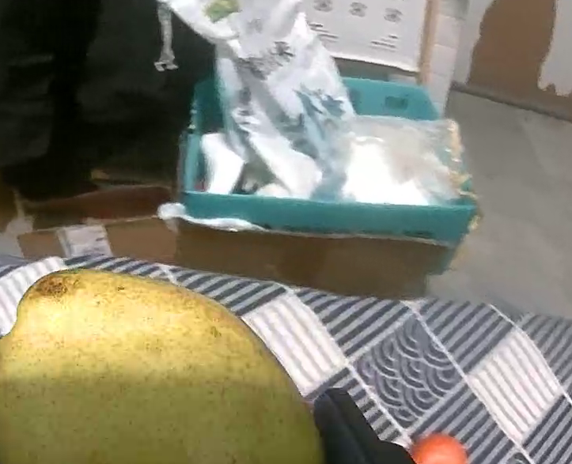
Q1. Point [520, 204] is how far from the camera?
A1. 121.5 cm.

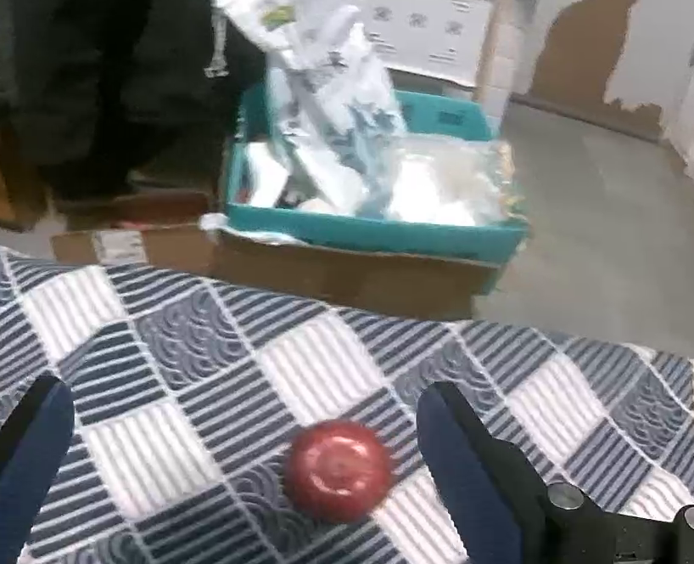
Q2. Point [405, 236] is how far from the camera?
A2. 57.7 cm.

